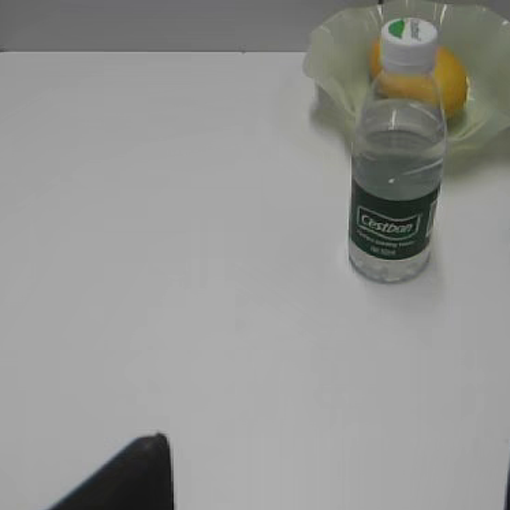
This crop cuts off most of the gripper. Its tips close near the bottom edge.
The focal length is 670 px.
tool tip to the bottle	310 mm.
